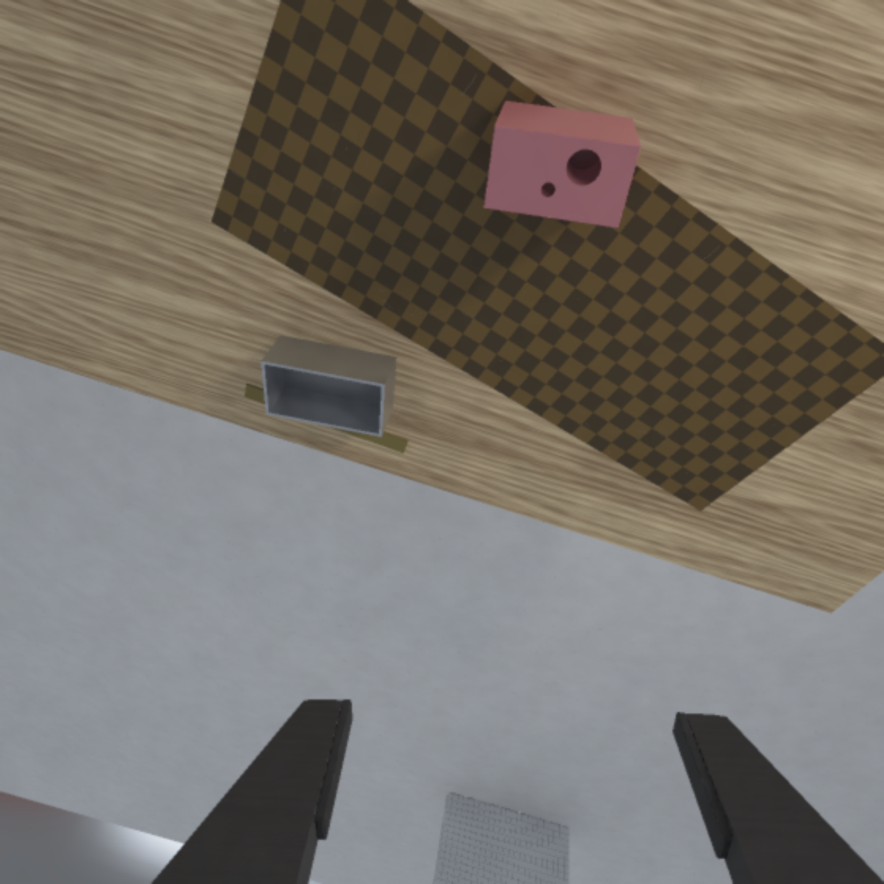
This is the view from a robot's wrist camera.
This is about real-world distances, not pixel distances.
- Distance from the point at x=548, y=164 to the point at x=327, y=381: 31 centimetres
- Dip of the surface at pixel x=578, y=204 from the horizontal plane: 0 deg
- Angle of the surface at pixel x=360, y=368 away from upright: 0 deg
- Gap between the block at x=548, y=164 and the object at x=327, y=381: 19 centimetres
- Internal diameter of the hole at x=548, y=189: 1 centimetre
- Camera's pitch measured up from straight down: 40 deg
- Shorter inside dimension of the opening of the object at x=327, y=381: 5 centimetres
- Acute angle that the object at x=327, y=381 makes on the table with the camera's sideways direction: 6 deg
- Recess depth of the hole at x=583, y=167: 4 centimetres
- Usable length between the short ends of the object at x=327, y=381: 11 centimetres
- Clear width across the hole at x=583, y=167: 2 centimetres
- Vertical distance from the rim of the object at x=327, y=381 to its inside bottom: 4 centimetres
